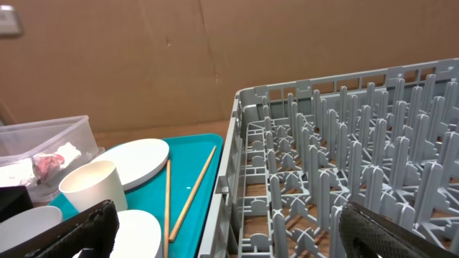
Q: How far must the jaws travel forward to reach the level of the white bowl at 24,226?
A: 0.176 m
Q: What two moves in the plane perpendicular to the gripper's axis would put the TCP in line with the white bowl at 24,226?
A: Left by 0.301 m, down by 0.203 m
